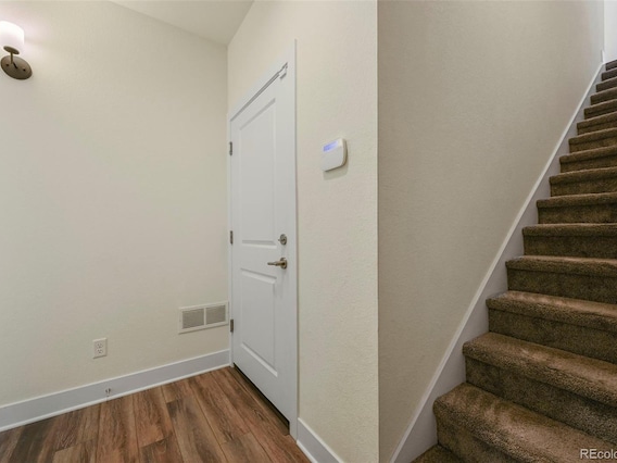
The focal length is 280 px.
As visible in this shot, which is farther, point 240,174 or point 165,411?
point 240,174

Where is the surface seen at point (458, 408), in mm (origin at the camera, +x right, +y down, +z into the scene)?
(602, 708, 1120)

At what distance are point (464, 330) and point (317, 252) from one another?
2.54 feet

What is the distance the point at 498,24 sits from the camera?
5.02 feet

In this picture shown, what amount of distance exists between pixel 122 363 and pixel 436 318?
2011 millimetres

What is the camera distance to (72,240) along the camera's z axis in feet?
5.65

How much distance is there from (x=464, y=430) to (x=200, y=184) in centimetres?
217

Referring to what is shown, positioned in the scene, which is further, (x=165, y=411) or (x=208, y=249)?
(x=208, y=249)

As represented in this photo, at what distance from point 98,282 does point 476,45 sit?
8.48 ft

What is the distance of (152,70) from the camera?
2005 millimetres

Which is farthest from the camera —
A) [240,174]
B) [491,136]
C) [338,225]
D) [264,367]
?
[240,174]

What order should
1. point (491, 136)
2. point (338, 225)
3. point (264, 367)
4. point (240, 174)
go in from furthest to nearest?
point (240, 174) → point (264, 367) → point (491, 136) → point (338, 225)

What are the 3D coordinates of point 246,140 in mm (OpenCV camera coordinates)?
(-458, -661, 2002)

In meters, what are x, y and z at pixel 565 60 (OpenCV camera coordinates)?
(2.00, -1.34, 2.20)

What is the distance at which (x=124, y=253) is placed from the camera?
1.89 metres

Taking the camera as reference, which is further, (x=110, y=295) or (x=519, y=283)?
(x=110, y=295)

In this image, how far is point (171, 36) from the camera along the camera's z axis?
2.07 m

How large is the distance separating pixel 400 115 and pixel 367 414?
113cm

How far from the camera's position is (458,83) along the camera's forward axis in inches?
50.8

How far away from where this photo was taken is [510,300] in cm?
138

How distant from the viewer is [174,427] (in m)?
1.53

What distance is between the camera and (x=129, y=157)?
6.27 ft

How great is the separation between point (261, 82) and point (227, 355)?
207 centimetres
